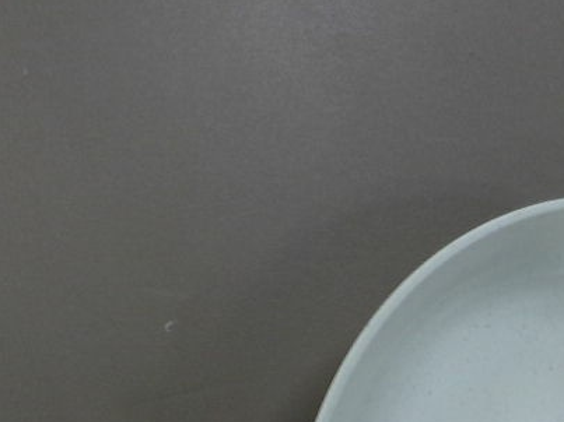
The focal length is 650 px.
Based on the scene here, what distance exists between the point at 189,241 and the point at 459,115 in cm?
10.2

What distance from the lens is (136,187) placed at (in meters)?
0.179

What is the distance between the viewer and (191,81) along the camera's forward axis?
0.192 meters

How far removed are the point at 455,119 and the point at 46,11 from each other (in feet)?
0.429

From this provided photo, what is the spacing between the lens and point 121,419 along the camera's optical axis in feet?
0.532

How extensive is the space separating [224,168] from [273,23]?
5.1cm

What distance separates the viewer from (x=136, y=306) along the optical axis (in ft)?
0.560

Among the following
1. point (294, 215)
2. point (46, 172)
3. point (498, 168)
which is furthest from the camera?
point (498, 168)

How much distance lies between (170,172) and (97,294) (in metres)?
0.040

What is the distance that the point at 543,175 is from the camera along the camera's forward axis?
226 mm

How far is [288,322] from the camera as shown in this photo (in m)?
0.184

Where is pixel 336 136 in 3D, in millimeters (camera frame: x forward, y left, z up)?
(204, -17, 23)

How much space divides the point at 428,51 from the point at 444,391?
0.111 meters

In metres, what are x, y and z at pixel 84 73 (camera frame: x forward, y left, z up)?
(0.182, 0.055, 0.038)

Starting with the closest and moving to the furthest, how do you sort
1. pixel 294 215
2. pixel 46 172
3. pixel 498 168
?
pixel 46 172 → pixel 294 215 → pixel 498 168

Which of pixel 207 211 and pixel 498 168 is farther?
pixel 498 168

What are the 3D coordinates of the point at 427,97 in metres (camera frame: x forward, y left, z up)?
(0.219, -0.047, 0.037)

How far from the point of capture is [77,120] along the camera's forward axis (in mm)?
178

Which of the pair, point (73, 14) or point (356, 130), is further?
point (356, 130)

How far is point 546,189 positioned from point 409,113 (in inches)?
2.16

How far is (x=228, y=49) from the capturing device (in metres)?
0.199

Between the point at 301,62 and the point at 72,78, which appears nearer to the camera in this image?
the point at 72,78

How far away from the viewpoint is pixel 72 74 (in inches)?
7.13
